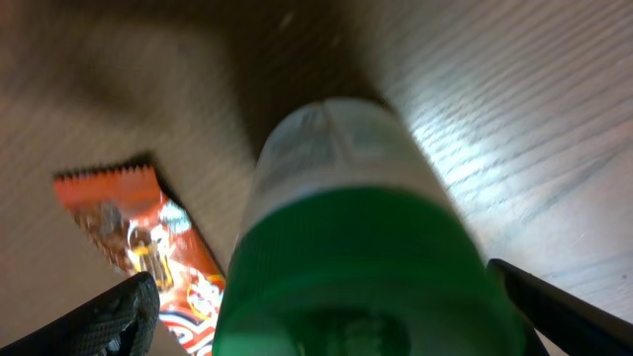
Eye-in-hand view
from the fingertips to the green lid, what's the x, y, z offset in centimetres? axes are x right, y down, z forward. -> (0.8, -1.6, -3.8)
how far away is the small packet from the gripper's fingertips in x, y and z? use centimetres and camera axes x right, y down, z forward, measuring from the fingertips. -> (-8.0, -1.5, 4.8)
